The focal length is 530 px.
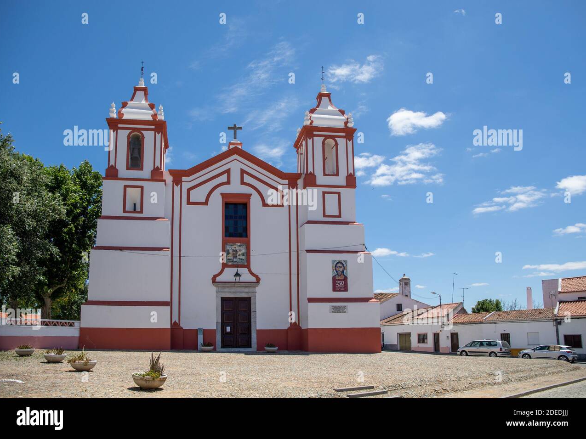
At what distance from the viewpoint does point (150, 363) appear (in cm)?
1111

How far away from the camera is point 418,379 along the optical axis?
1346cm

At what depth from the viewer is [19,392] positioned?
31.9 feet

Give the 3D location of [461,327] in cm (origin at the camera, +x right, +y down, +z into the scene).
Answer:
(1310, 839, 4164)

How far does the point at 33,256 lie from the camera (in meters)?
24.3

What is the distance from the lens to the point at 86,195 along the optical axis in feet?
98.8

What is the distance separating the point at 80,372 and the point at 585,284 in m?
36.6

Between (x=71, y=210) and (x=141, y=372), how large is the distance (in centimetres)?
1855

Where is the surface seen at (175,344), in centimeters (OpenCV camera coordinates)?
(-517, 550, 2348)

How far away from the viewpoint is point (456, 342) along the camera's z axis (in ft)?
138

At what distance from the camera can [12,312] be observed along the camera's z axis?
87.1 ft

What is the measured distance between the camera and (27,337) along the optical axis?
20.1 metres

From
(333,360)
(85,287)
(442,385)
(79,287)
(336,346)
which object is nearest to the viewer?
(442,385)

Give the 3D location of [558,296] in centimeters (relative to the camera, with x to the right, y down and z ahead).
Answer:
(1974, 575, 3974)

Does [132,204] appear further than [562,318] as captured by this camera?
No

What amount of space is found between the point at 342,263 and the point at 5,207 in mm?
14856

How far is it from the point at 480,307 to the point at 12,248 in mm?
46635

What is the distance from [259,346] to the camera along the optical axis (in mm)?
24373

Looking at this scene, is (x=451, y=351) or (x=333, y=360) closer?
(x=333, y=360)

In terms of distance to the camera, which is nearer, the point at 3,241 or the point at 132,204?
the point at 3,241

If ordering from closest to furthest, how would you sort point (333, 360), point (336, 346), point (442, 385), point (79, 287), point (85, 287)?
1. point (442, 385)
2. point (333, 360)
3. point (336, 346)
4. point (79, 287)
5. point (85, 287)

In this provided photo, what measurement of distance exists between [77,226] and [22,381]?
19353 mm
